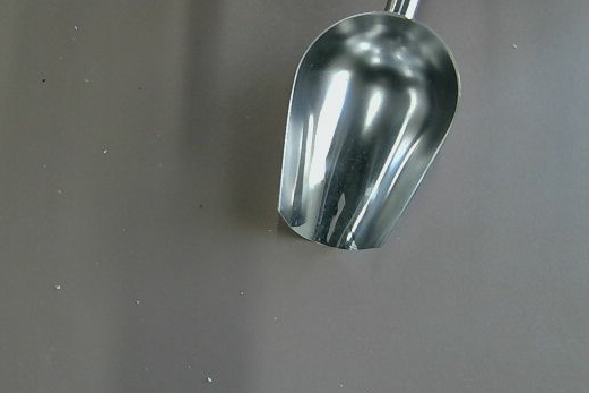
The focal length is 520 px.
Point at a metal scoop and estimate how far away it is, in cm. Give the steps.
Position in the image: (371, 142)
Opposite edges: (312, 43), (458, 79)
Apparent span = sqrt((458 - 312)^2 + (79 - 43)^2) = 150 px
Actual span: about 8.7 cm
Depth = focal length * actual span / apparent span = 520 * 8.7 / 150 = 30.2 cm
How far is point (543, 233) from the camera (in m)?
0.331
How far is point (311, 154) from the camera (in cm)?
32.4
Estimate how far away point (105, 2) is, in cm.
37.1
